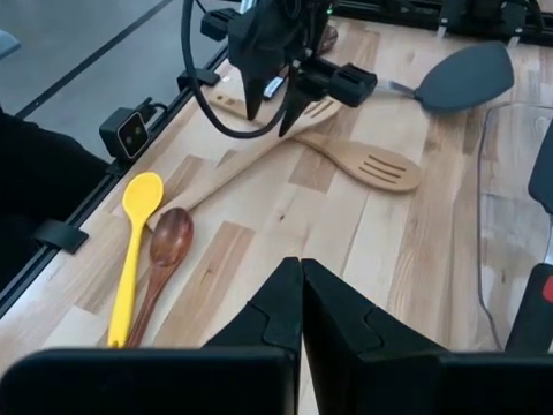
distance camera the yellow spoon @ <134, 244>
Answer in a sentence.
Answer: The yellow spoon @ <134, 244> sits 0.364 m from the camera.
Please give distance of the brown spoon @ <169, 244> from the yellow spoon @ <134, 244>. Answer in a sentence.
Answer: The distance from the brown spoon @ <169, 244> to the yellow spoon @ <134, 244> is 0.036 m.
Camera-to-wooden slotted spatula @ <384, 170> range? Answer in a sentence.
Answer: The distance from the camera to the wooden slotted spatula @ <384, 170> is 0.429 m.
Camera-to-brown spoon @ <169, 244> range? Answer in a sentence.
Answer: Relative to the camera, the brown spoon @ <169, 244> sits at a depth of 0.362 m.
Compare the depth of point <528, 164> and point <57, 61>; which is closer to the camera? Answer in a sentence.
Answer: When point <528, 164> and point <57, 61> are compared by distance to the camera, the closer is point <528, 164>.
